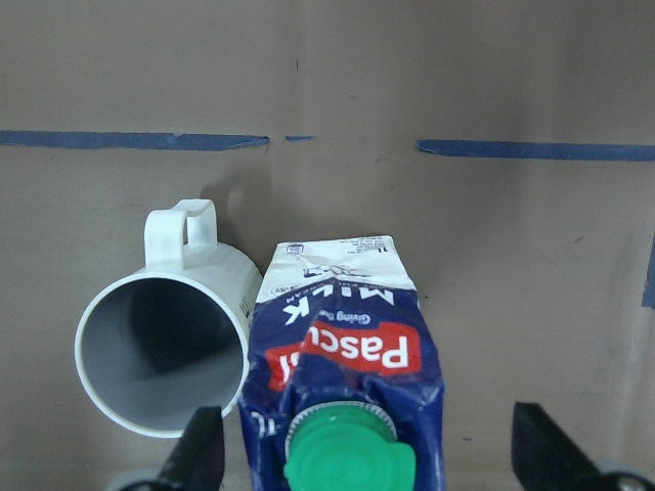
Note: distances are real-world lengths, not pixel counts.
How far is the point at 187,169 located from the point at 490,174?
188mm

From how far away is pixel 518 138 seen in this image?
291 millimetres

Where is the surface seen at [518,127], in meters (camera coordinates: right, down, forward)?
(0.116, -0.073, 0.290)

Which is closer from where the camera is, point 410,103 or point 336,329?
point 336,329

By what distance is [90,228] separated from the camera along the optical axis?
0.302m

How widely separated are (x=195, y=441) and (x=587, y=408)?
30.5cm

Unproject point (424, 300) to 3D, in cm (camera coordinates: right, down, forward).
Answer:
(6.3, 3.5, 31.2)

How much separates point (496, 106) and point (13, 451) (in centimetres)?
40.1

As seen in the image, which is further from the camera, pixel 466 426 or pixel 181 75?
pixel 466 426

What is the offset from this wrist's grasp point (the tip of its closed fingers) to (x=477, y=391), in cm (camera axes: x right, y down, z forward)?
(9.0, 4.1, 16.6)

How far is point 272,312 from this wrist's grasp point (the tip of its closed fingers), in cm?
4.9

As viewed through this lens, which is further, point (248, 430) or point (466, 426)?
point (466, 426)

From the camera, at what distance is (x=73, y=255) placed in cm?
30.5

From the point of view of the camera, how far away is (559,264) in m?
0.308

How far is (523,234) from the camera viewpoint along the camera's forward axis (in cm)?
30.4

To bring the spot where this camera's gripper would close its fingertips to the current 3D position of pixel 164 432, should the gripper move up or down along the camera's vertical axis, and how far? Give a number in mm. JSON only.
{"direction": "down", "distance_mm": 31}

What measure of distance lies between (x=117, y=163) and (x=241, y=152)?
0.077m

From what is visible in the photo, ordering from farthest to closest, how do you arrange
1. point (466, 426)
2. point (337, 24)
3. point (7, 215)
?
point (466, 426) → point (7, 215) → point (337, 24)

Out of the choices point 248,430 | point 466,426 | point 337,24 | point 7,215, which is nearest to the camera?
point 248,430

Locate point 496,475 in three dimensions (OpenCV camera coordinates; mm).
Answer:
(121, 165, 342)

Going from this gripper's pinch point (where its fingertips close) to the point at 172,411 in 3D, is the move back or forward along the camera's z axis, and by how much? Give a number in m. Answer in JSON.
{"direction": "forward", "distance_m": 0.082}

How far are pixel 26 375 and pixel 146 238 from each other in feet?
0.608

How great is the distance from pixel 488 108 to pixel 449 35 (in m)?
0.049

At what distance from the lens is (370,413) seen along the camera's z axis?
129 mm

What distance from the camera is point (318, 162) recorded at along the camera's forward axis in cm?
29.3

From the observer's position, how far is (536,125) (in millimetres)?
289

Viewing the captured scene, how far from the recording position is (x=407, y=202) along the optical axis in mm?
298
